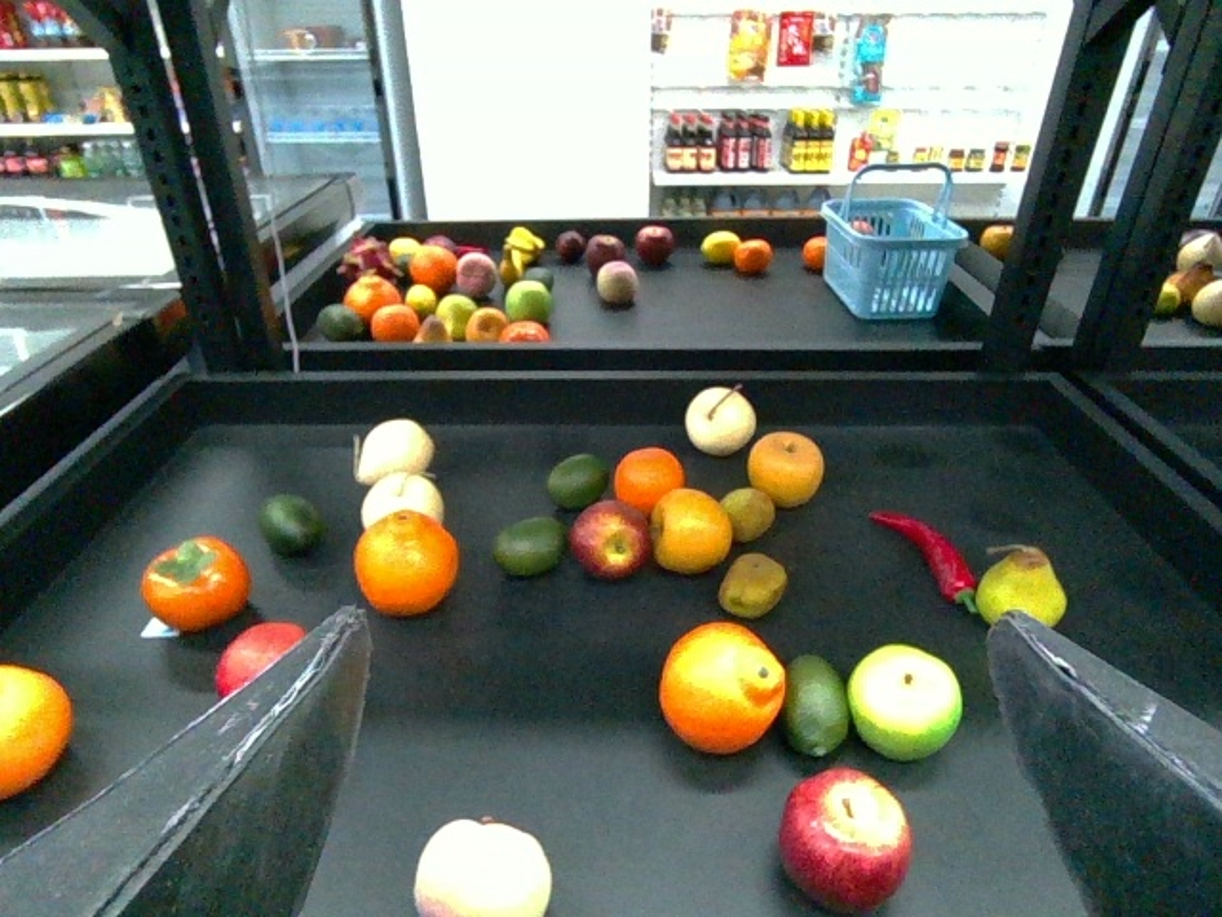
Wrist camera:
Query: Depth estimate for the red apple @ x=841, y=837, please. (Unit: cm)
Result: The depth is 46.6 cm.
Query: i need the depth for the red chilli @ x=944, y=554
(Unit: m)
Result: Close to 0.763 m.
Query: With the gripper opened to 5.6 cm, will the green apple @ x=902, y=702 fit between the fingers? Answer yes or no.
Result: No
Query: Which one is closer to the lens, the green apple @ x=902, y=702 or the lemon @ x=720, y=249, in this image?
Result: The green apple, it seems.
